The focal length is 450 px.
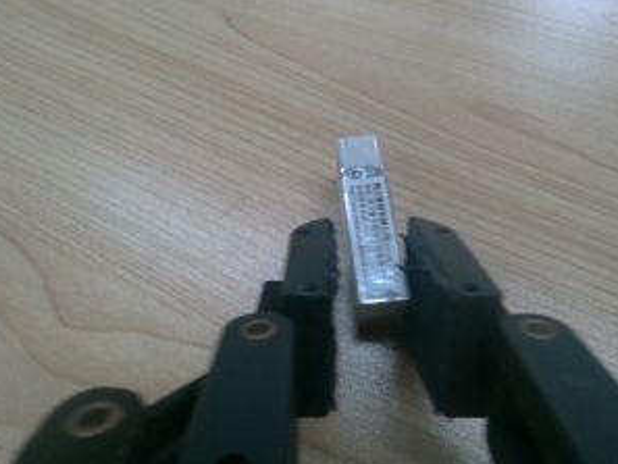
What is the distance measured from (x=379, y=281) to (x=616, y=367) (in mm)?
65

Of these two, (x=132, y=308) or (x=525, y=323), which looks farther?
(x=132, y=308)

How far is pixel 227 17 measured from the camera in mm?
158

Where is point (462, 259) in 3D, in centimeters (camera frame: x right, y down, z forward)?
(2.7, 0.5, 7.8)

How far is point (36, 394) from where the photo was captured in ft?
0.355

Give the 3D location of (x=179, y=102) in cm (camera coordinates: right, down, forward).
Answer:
(-4.0, -4.0, 14.3)

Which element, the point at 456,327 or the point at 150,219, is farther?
the point at 150,219

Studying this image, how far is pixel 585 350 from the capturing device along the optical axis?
0.060 m

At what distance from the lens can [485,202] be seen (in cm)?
12.1

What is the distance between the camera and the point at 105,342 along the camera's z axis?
0.368 feet

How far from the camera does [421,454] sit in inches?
3.80

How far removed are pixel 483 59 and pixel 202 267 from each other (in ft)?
0.356

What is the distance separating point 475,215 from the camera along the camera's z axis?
0.392 feet

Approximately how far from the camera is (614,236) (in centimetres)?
11.4

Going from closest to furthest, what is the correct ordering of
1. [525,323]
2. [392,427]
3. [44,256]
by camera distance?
[525,323] → [392,427] → [44,256]

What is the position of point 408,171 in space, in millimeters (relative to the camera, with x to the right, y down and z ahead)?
(28, -17, 127)

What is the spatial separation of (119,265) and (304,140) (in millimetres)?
62

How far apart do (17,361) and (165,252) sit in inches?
1.67

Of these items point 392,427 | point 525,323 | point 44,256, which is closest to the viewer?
point 525,323

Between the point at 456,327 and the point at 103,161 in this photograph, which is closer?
the point at 456,327

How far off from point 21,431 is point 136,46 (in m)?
0.119

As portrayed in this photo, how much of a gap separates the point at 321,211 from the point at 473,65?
7.1 centimetres

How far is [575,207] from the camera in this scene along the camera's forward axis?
0.389 feet
